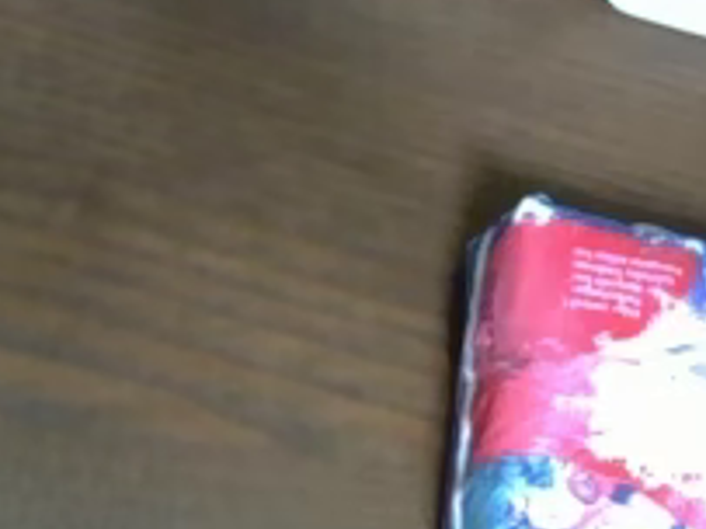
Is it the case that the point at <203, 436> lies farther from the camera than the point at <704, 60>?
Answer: nope
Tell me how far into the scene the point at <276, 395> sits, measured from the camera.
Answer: 364 millimetres
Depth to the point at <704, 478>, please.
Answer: 330 millimetres
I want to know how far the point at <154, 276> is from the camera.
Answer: 363 millimetres
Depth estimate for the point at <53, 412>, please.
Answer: 342 millimetres
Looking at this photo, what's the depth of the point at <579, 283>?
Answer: 343 millimetres
